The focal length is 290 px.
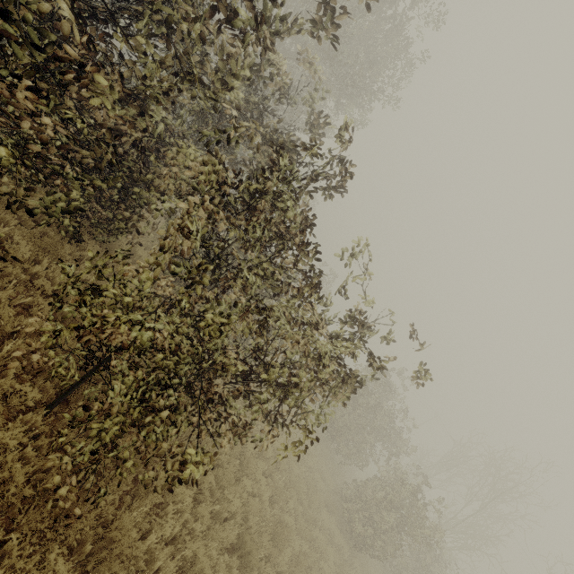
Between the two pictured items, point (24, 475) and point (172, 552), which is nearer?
point (24, 475)

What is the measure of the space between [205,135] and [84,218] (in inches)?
288

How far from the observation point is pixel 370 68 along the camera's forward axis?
44.6ft

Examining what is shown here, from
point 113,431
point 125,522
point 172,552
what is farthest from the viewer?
point 172,552

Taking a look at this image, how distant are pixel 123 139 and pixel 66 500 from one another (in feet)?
18.2

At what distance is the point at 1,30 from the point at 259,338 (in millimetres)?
3917

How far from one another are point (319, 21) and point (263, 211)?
2.92 meters

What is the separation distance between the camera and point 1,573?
2.86m

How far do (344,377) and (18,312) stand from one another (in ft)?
19.5

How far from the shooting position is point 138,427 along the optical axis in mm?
3998

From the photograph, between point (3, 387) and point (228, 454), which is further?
point (228, 454)

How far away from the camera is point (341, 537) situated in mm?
11797

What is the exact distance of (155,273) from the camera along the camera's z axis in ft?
9.07

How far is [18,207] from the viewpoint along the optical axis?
12.6ft

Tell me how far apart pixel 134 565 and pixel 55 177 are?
258 inches

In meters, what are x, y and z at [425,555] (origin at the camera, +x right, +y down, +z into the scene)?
(7.22, 13.99, 14.95)

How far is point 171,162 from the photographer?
4109 mm

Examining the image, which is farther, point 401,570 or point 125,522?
point 401,570

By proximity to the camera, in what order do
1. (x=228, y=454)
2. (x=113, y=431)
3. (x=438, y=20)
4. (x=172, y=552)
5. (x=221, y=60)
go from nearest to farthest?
(x=113, y=431) < (x=221, y=60) < (x=172, y=552) < (x=228, y=454) < (x=438, y=20)

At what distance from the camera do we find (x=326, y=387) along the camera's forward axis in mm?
4574

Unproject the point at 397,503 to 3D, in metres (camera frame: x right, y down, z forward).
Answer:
(5.21, 10.19, 13.50)

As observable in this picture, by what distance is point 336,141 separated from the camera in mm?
4039

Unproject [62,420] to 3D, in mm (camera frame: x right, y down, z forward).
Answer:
(-3718, 2204, 4750)
